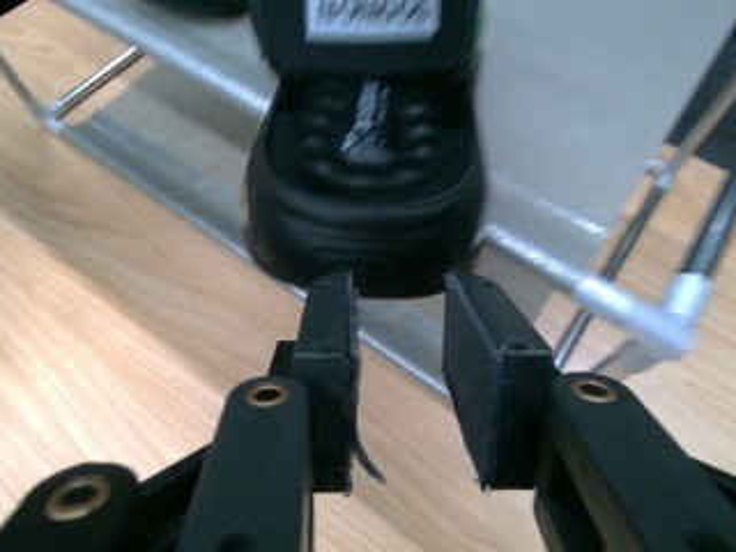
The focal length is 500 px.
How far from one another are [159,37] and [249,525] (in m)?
0.226

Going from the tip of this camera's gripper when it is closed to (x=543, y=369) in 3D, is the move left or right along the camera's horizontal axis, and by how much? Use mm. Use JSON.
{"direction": "right", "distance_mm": 19}

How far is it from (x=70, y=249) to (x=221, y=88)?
0.260 meters

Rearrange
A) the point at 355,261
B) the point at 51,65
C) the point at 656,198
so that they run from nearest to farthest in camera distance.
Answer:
the point at 355,261, the point at 656,198, the point at 51,65

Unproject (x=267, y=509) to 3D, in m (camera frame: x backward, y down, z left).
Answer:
(-0.050, 0.023, 0.010)

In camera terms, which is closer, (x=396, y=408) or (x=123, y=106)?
(x=396, y=408)

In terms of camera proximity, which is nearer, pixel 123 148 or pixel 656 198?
pixel 656 198

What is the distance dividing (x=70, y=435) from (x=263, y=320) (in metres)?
0.145

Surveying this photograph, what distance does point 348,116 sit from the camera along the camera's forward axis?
0.461ft

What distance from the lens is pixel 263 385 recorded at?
0.232 feet

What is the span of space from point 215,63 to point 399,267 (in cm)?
12.9

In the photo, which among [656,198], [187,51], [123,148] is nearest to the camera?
[187,51]

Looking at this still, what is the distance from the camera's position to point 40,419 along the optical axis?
327mm

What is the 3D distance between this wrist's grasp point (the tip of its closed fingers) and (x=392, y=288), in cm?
3.9

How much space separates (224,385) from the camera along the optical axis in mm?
338

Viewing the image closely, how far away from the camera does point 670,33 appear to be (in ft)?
0.712

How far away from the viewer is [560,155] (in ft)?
0.622

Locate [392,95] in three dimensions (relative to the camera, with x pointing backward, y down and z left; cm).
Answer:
(-13.8, -5.0, -0.7)

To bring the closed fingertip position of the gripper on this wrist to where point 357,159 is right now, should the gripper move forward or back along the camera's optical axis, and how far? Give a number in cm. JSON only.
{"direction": "forward", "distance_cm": 2.9}

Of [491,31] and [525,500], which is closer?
[491,31]

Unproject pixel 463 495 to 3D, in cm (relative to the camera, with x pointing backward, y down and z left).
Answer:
(-30.5, 13.4, -5.8)

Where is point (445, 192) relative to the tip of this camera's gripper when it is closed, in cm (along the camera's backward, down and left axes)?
(-2.9, -3.0, -1.5)

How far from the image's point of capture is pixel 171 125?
1.464 ft

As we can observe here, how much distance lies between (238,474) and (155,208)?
1.293ft

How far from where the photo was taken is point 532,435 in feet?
0.253

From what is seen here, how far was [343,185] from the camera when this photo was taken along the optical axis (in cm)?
14.2
